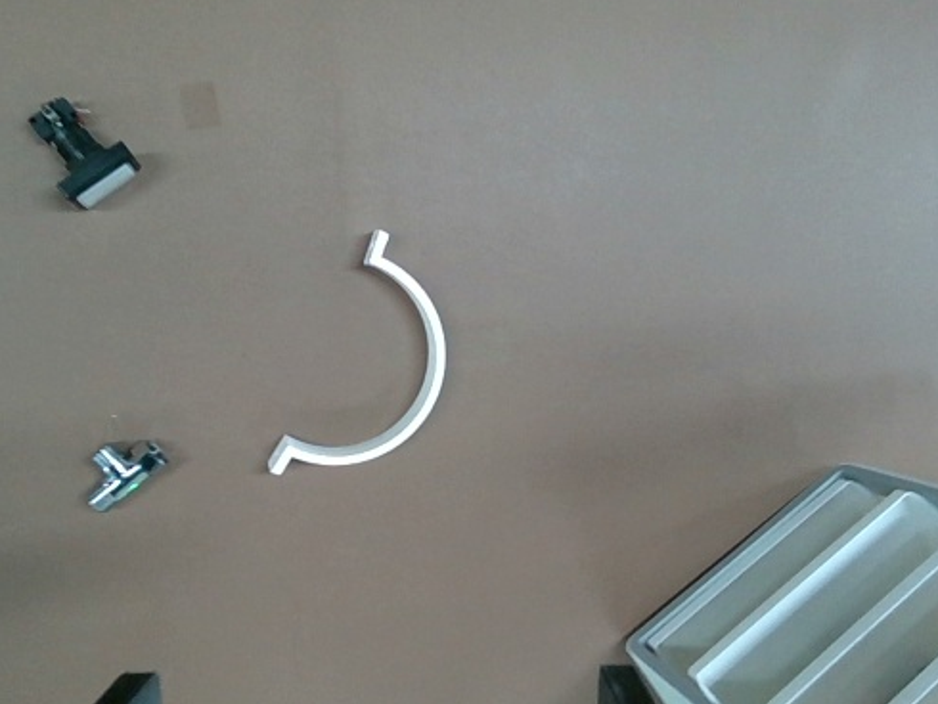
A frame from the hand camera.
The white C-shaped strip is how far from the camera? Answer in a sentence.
It's roughly 0.55 m from the lens.
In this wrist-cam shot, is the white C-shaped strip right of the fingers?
Nope.
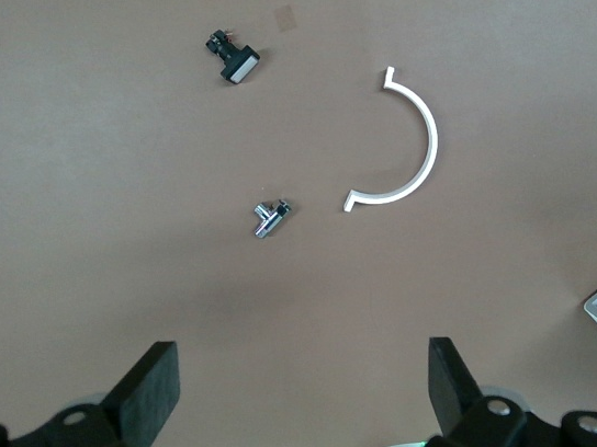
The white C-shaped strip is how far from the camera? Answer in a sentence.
It's roughly 0.56 m from the lens.
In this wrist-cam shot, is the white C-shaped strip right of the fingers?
Yep.
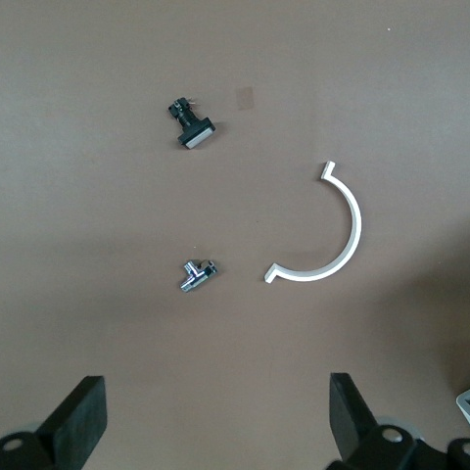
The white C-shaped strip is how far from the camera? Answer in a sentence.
It's roughly 0.55 m from the lens.
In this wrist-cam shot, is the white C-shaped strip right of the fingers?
Yep.
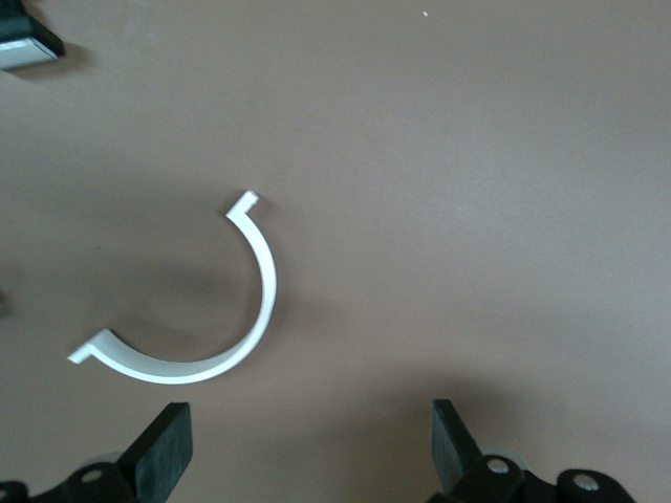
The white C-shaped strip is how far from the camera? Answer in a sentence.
It's roughly 0.32 m from the lens.
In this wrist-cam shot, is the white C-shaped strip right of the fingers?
Nope.
